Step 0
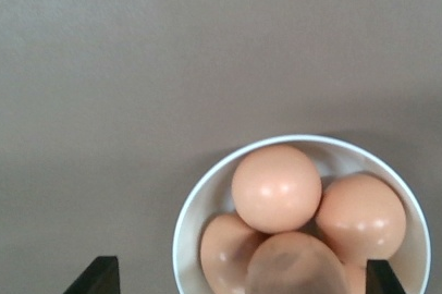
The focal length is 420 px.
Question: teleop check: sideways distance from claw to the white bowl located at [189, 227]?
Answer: Left: 1.2 inches.

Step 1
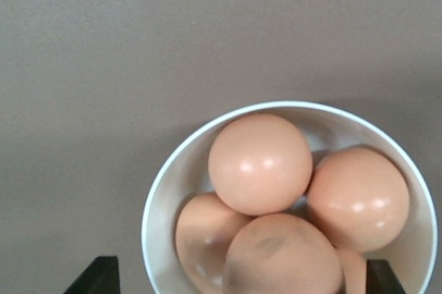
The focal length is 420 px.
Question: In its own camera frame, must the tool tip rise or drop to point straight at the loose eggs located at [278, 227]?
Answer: Up.

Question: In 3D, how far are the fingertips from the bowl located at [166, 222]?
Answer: 1.7 inches.

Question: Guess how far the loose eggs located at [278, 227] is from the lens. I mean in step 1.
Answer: 5.9 inches.

